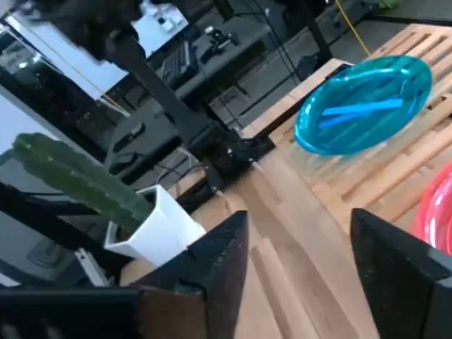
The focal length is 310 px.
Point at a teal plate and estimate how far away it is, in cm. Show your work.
Pixel: (370, 100)
Endpoints: (296, 137), (431, 74)
Size in pixels = sqrt((431 - 296)**2 + (137 - 74)**2) = 149 px
Real size ~ 15.2 cm
Depth = focal length * real size / size in pixels = 310 * 15.2 / 149 = 31.6 cm
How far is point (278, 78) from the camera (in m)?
3.216
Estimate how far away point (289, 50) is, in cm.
359.0
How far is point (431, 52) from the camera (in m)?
0.353
